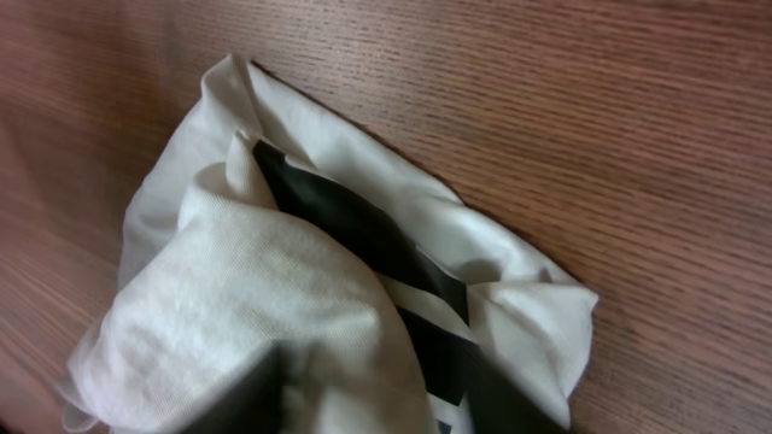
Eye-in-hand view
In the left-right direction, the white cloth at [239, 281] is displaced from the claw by 3.5 centimetres to the left.
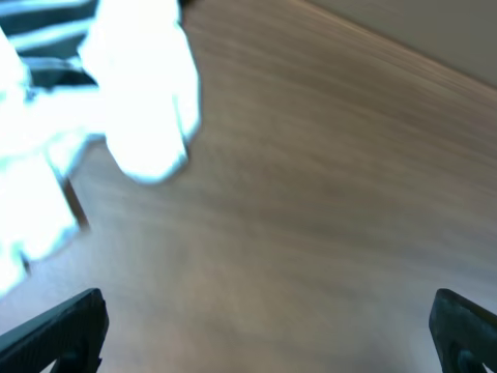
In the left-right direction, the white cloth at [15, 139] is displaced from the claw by 17.0 centimetres to the left.
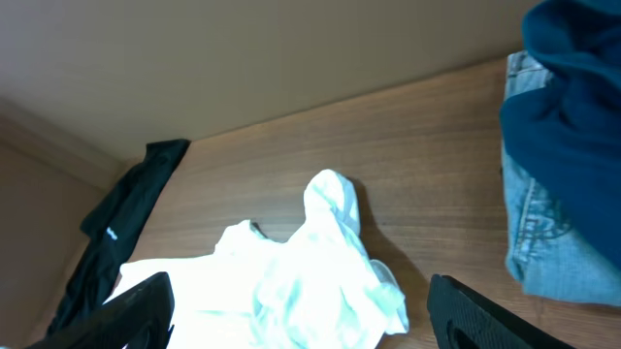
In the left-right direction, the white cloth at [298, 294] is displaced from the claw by 1.2 centimetres to the left.
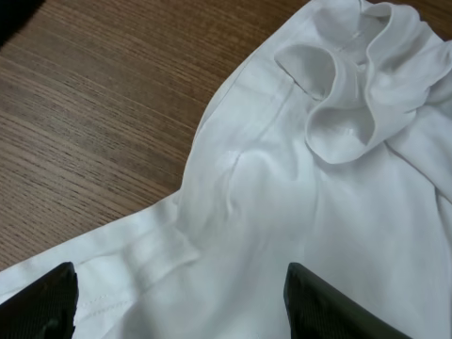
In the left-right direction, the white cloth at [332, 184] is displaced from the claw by 7.5 centimetres to the right.
